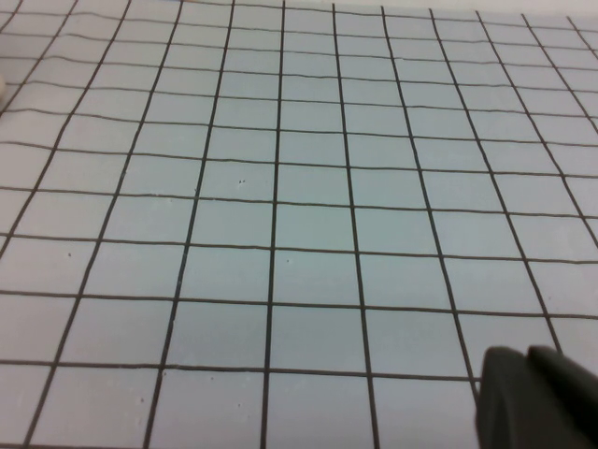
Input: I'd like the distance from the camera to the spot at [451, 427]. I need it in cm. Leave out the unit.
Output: 31.8
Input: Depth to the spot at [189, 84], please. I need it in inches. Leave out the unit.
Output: 21.3
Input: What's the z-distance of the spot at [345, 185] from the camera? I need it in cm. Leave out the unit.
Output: 45.5
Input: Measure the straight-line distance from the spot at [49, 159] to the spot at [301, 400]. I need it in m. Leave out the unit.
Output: 0.281
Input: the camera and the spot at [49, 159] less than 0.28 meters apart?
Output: no
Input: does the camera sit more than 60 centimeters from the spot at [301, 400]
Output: no
